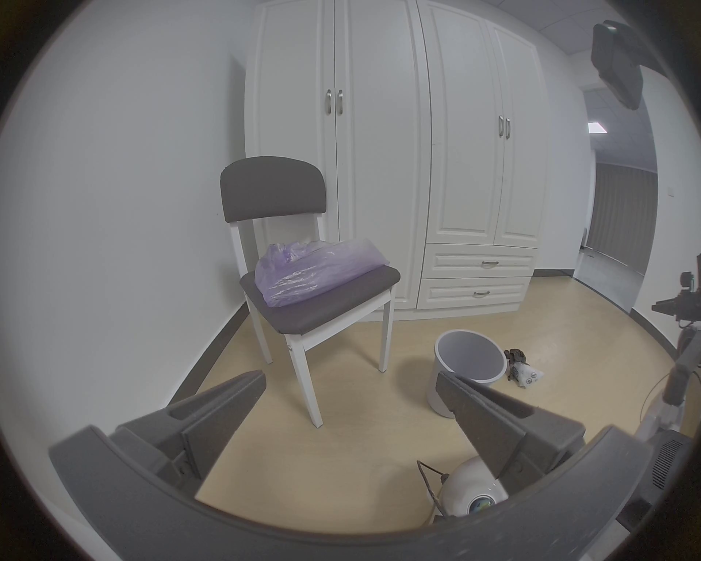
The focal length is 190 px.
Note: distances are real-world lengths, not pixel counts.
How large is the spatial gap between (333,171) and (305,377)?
0.737m

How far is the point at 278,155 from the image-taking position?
67.2 centimetres

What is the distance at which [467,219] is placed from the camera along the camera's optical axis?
2.584 feet

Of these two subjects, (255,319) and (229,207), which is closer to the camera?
(229,207)

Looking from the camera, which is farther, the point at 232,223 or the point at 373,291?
the point at 232,223

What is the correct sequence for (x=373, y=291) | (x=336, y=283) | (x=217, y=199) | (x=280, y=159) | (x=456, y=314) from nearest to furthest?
(x=336, y=283) < (x=373, y=291) < (x=280, y=159) < (x=217, y=199) < (x=456, y=314)

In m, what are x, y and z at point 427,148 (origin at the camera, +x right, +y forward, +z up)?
(0.325, 0.660, 0.558)

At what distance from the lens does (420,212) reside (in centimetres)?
78.0

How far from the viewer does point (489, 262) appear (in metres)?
0.874

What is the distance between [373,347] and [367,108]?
1040mm

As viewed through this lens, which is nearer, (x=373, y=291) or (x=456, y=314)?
(x=373, y=291)

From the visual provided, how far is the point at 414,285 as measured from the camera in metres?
0.934

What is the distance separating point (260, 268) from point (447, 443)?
0.734m

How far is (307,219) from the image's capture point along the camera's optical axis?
784mm

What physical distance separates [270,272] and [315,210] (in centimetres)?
43.3

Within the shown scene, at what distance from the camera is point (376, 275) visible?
20.19 inches

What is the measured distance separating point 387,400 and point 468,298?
733mm

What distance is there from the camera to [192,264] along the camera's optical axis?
64.5 cm

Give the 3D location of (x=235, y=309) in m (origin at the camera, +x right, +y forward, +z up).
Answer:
(-0.647, 0.961, -0.161)

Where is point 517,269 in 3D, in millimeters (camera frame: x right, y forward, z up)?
(992, 892, 71)

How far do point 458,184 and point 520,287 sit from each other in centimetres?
78.8

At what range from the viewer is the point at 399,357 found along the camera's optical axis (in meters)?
0.790

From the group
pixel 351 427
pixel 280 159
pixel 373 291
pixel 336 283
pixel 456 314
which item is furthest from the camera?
pixel 456 314
